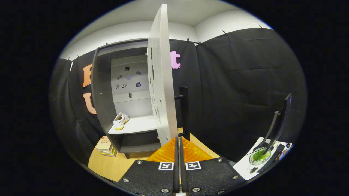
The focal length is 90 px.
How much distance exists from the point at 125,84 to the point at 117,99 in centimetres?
16.1

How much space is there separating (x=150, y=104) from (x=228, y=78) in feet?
2.739

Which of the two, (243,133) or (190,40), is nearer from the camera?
(243,133)

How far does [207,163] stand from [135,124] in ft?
1.840

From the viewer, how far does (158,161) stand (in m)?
0.071

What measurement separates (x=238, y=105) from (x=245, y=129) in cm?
30.3

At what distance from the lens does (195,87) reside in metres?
1.098

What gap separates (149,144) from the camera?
0.536 meters

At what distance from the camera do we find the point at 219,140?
101.3 cm

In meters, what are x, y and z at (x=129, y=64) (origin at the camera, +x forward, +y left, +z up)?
(0.629, 0.411, 0.369)

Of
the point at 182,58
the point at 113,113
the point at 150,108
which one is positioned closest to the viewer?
the point at 113,113

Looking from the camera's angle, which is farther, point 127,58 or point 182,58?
point 182,58

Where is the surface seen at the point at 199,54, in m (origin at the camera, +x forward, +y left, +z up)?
(1.051, -0.311, 0.754)

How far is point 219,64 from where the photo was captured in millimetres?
881

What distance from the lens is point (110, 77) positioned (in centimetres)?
58.2

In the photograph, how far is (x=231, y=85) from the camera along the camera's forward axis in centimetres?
80.0

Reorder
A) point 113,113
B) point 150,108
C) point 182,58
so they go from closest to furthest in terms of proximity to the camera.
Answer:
point 113,113
point 150,108
point 182,58

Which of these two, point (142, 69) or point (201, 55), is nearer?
point (142, 69)

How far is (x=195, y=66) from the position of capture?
106.4cm

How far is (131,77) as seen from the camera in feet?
2.147

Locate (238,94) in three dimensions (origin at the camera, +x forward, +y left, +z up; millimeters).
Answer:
(731, -606, 82)

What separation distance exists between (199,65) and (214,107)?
26.86 inches

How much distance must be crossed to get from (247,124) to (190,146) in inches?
34.73
